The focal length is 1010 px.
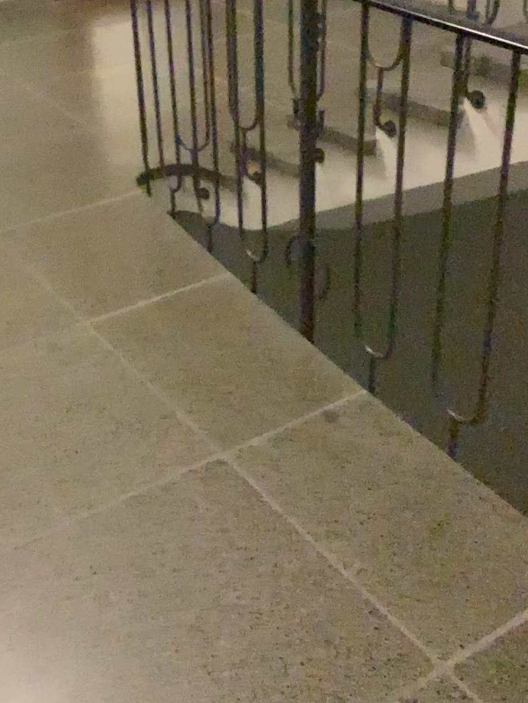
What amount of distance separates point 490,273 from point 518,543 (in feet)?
1.73

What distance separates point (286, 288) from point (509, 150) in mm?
702

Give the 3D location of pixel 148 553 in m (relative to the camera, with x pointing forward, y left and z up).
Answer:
(1.98, 0.22, -0.39)

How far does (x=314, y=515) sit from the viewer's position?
207 centimetres

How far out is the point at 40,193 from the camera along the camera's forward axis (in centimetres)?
341

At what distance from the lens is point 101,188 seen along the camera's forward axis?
11.2 ft

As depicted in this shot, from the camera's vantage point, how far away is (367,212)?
2494mm

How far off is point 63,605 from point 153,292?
3.76 ft

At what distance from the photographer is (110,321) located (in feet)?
8.89

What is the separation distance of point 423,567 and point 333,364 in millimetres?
637

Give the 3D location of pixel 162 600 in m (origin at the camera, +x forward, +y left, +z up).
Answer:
(1.88, 0.18, -0.45)

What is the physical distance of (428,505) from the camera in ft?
6.82

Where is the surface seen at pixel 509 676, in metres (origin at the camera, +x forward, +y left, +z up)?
(1.74, -0.40, -0.53)

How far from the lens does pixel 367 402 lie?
235cm

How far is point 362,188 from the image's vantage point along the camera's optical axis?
2641mm

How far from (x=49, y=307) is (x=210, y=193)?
2.67 feet

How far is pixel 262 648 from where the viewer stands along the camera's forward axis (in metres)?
1.79
